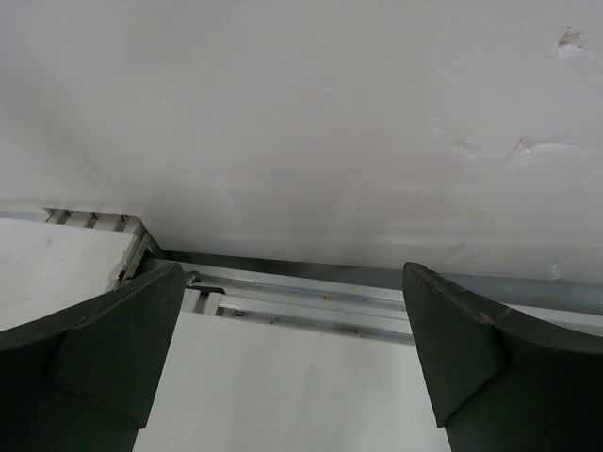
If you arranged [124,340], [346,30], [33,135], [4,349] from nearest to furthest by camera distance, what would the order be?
1. [4,349]
2. [124,340]
3. [346,30]
4. [33,135]

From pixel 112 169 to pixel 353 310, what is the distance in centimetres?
21.7

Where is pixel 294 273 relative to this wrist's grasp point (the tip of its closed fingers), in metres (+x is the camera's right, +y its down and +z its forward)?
(-0.003, 0.024, 0.199)

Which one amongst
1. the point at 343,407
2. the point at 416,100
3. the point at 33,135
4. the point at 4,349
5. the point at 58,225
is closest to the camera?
the point at 4,349

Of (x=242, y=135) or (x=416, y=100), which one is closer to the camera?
(x=416, y=100)

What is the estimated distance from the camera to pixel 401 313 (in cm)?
27.2

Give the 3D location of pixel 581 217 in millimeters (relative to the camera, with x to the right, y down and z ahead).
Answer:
(194, -9, 255)

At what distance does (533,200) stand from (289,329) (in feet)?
0.62

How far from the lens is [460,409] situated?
96 millimetres

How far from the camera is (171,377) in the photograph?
0.25 metres

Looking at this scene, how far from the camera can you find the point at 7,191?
1.110ft

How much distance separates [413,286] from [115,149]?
0.24 metres

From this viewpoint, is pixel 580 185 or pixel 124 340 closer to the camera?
pixel 124 340

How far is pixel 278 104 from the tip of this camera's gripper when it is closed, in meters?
0.11

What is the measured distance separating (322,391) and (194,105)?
0.20 metres

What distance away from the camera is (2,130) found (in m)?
0.27

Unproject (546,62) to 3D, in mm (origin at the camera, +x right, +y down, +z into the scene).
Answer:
(115, -80, 173)

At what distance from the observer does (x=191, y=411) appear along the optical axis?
234 mm

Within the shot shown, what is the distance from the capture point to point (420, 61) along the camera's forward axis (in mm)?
183

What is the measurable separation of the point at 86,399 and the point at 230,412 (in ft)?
0.54

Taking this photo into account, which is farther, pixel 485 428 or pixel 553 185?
pixel 553 185

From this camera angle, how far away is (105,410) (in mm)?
94

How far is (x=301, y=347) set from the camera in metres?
0.25

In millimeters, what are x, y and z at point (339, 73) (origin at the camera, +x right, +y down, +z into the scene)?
(19, -83, 194)

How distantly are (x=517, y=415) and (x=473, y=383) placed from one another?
18mm

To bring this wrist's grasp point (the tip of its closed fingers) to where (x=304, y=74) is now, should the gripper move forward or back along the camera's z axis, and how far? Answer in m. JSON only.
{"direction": "forward", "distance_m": 0.048}

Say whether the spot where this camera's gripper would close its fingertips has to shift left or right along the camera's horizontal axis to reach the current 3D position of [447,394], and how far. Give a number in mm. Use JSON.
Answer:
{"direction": "right", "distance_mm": 47}
